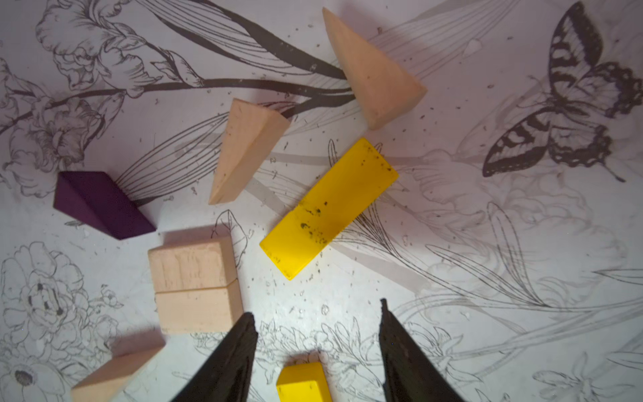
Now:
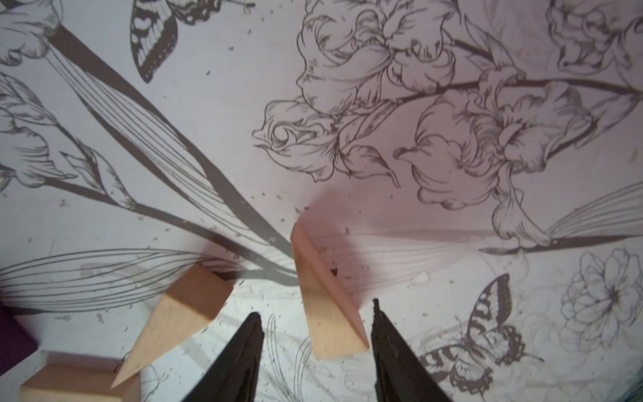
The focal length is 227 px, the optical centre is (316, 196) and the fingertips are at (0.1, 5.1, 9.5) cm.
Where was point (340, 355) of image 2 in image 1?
[397, 104]
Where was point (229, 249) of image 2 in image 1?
[279, 90]
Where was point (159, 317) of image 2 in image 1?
[233, 122]
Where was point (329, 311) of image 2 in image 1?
[374, 62]
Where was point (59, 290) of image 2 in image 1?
[162, 175]
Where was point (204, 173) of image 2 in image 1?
[247, 32]
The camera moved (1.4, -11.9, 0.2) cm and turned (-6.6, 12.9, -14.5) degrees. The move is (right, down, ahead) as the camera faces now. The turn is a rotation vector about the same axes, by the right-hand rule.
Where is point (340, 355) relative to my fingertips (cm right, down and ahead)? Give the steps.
Same point in image 1: (397, 104)
Lens distortion: small
Without the rotation = (397, 104) rotated by (6.6, -12.9, 14.5) degrees = (369, 96)
Disparity in y = 96 - 355 = -259 px
Pixels from centre = 96 - 196 = -100 px
Depth = (focal length × move down - pixels from centre × move ahead) / disparity = (227 × (-11.9) - (-100) × 0.2) / (-259) = (-2701.3 - (-20)) / (-259) = -2681.3 / (-259) = 10.4 cm
Right of the camera ≈ 1.1 cm
Down from the camera ≈ 6.8 cm
Offset = (right, down, depth) - fingertips = (1.1, 6.8, 10.4) - (0.1, 5.1, 9.5) = (1.0, 1.7, 0.9) cm
Between the fingers? no
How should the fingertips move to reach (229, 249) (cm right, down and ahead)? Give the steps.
Same point in image 1: (279, 90)
Lens distortion: small
Without the rotation = (279, 90) rotated by (6.6, -12.9, 14.5) degrees = (255, 36)
Disparity in y = 36 - 249 = -213 px
Pixels from centre = 36 - 196 = -160 px
Depth = (focal length × move down - pixels from centre × move ahead) / disparity = (227 × (-11.9) - (-160) × 0.2) / (-213) = (-2701.3 - (-32)) / (-213) = -2669.3 / (-213) = 12.5 cm
Right of the camera ≈ -4.8 cm
Down from the camera ≈ 2.7 cm
Offset = (right, down, depth) - fingertips = (-4.8, 2.7, 12.5) - (0.1, 5.1, 9.5) = (-4.9, -2.4, 3.0) cm
Between the fingers? no
